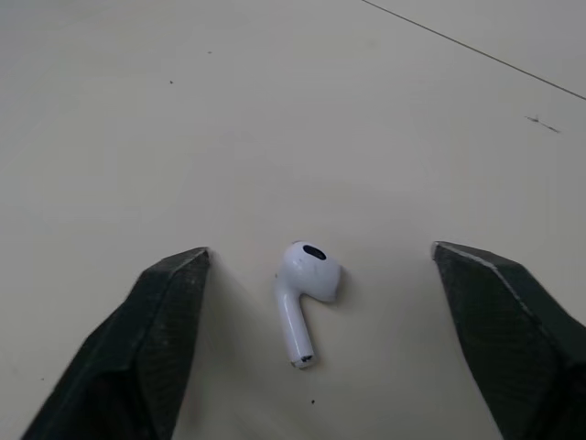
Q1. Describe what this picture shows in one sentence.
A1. A single white wireless earbud lies on a pale, lightly marked surface between two dark gripper fingers.

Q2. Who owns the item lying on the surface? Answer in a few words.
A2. Can't tell from the photo.

Q3. What's the range from the camera to point 355,350? Use centimeters. Roughly is fine.
A3. ~9 cm

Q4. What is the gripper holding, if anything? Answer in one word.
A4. Nothing

